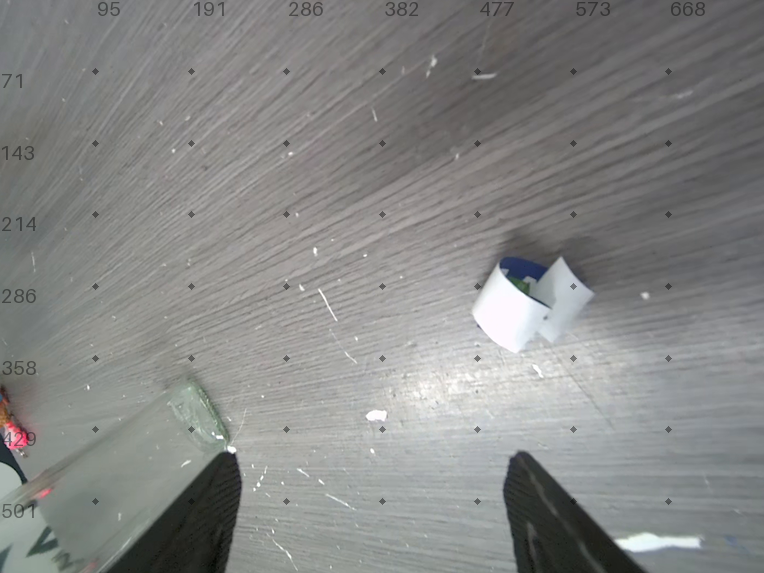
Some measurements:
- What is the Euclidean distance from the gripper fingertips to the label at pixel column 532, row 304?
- 0.063 meters
